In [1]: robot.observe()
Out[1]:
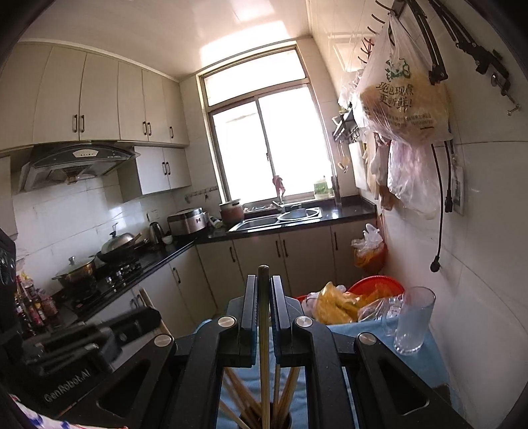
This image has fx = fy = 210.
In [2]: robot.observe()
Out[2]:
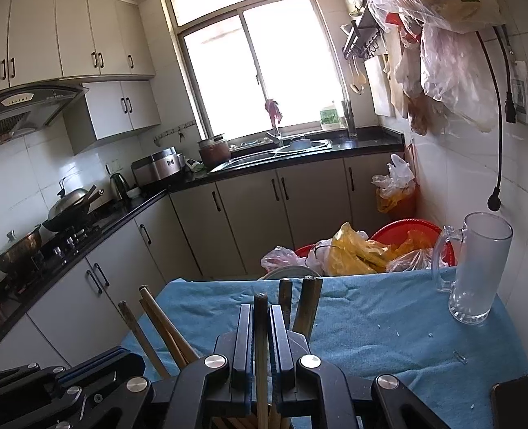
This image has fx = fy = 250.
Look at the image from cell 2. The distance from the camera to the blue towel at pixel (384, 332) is thirty-one centimetres.
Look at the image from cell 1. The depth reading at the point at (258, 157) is two hundred five centimetres.
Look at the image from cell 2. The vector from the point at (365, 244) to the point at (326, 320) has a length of forty-seven centimetres.
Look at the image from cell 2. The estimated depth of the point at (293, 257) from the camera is eighty-five centimetres.
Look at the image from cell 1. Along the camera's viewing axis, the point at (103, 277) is one hundred five centimetres out.
